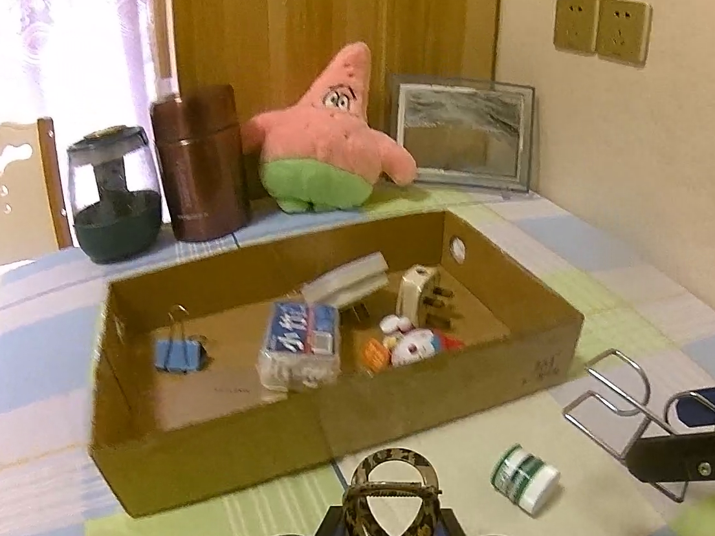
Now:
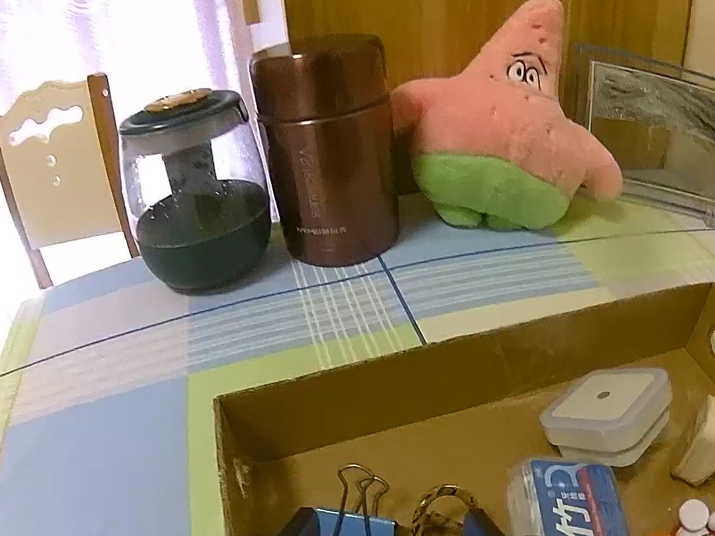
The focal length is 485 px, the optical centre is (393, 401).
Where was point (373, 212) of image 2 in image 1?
[228, 202]
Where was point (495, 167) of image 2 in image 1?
[308, 165]
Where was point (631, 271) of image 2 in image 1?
hidden
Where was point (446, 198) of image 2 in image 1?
[280, 191]
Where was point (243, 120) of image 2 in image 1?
[144, 143]
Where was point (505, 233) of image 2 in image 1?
[324, 213]
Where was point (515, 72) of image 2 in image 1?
[330, 100]
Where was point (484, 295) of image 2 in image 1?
hidden
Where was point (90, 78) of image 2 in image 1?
[39, 121]
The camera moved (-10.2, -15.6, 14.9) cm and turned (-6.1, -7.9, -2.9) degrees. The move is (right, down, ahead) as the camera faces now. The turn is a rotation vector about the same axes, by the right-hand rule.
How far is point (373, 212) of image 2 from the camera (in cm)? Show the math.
In image 1: (228, 202)
Lens distortion: too large to triangulate
Depth: about 39.5 cm
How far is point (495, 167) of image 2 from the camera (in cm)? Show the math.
In image 1: (308, 165)
Lens distortion: too large to triangulate
Depth: about 37.3 cm
